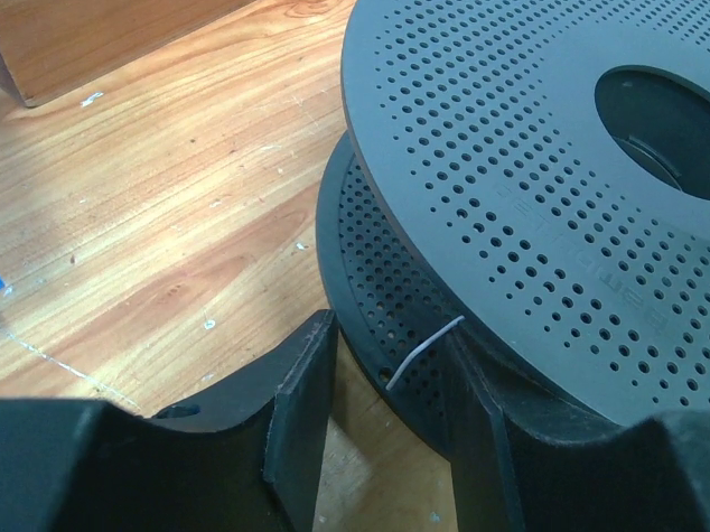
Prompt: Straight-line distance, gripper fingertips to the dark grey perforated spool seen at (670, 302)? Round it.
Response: ~8 centimetres.

